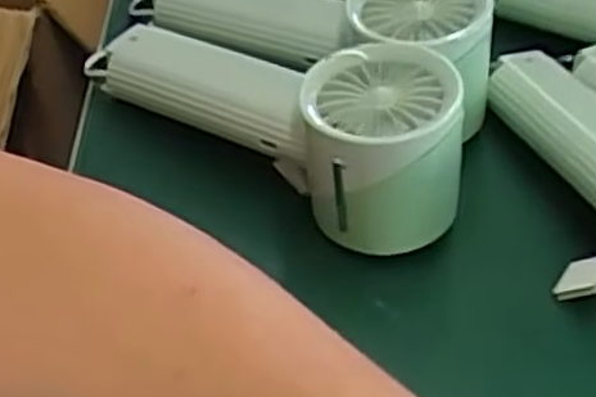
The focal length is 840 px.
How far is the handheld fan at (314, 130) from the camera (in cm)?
36.0
